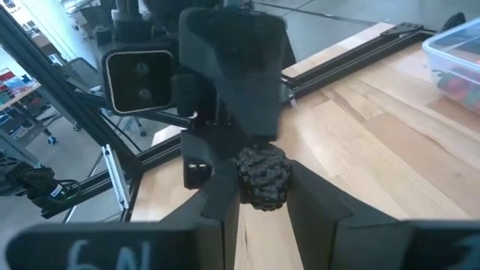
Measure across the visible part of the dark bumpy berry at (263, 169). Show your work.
True span ≈ 2.7 cm
Edges: (260, 144), (269, 210)
Apparent span = sqrt((269 - 260)^2 + (210 - 144)^2) = 67 px
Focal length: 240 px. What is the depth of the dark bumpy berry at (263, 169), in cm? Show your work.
Depth = focal length * true span / apparent span = 240 * 2.7 / 67 = 9.7 cm
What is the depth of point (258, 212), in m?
0.360
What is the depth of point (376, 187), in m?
0.310
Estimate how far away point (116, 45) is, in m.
0.160
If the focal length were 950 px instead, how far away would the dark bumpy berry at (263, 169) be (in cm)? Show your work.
Depth = focal length * true span / apparent span = 950 * 2.7 / 67 = 38.3 cm
